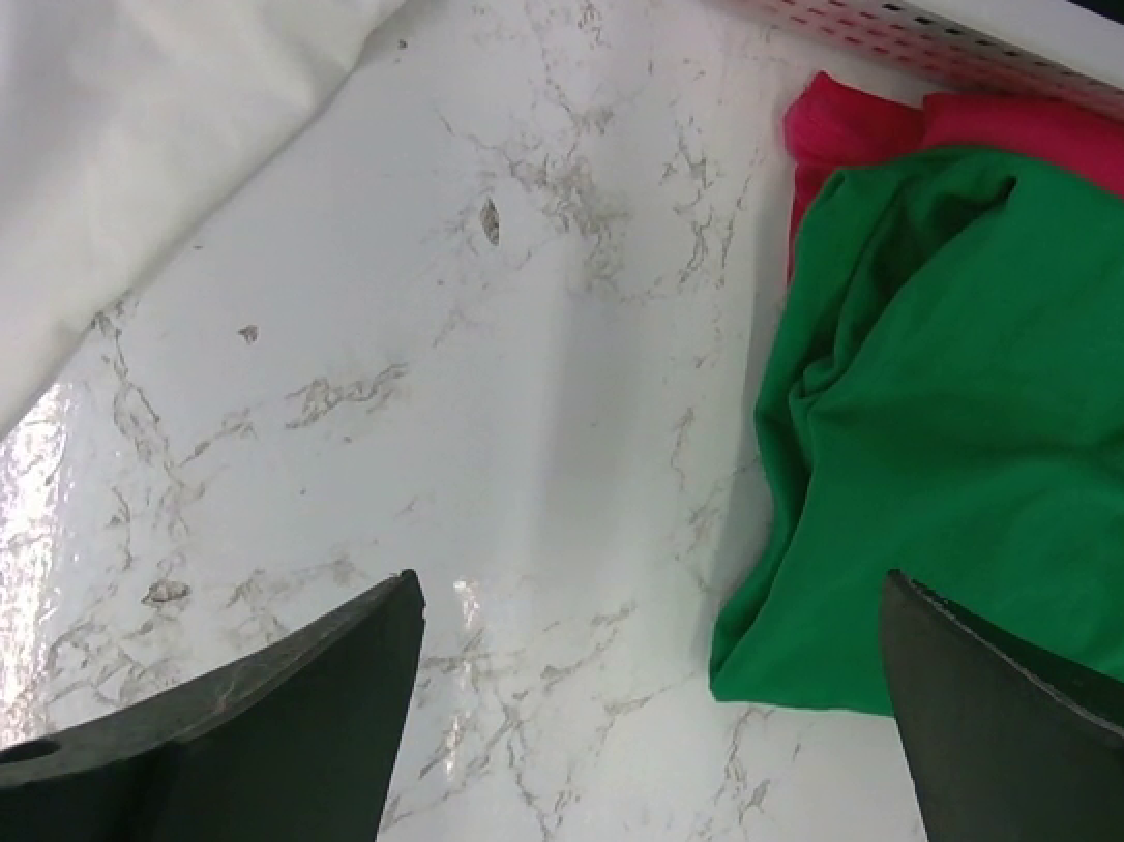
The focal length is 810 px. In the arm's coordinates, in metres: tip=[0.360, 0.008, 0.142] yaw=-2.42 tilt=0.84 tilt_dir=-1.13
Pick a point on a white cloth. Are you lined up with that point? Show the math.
White cloth: pixel (150, 100)
Spot straight below the gripper: (538, 522)
Offset right in the picture ≈ -0.109 m
Offset up in the picture ≈ 0.124 m
Picture right, in the arm's axes = (cos(yaw), sin(yaw)) = (cos(-2.42), sin(-2.42)) = (-0.751, -0.661)
Picture up, in the arm's axes = (-sin(yaw), cos(yaw)) = (0.661, -0.751)
Move = offset right × picture right + offset up × picture up = -0.109 × (-0.751, -0.661) + 0.124 × (0.661, -0.751) = (0.164, -0.021) m
Target = tip + move = (0.360, 0.008) + (0.164, -0.021) = (0.524, -0.013) m
Distance to move = √(0.164² + (-0.021)²) = 0.165 m
Lined up (within 0.02 m)? 0.165 ≥ 0.02, so no
